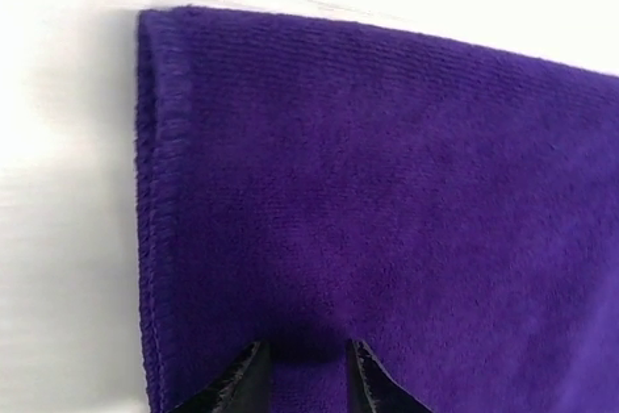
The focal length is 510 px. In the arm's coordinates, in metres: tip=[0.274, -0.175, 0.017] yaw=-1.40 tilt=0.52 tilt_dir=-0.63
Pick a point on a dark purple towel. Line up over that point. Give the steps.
Dark purple towel: at (526, 225)
Where the gripper would land: (306, 342)
Gap right in the image: about 0.075 m
Gap up in the image: about 0.026 m
Image right, in the arm's axes = (cos(yaw), sin(yaw)) = (cos(-1.40), sin(-1.40)) = (0.170, -0.985)
Image up, in the arm's axes = (-sin(yaw), cos(yaw)) = (0.985, 0.170)
Move = gap right * image right + gap up * image up = 0.075 * (0.170, -0.985) + 0.026 * (0.985, 0.170) = (0.038, -0.069) m
Goal = tip + move = (0.274, -0.175) + (0.038, -0.069) = (0.312, -0.244) m
Length of the move = sqrt(0.038^2 + (-0.069)^2) = 0.079 m
Lined up to begin with (within 0.02 m)? 0.079 >= 0.02, so no
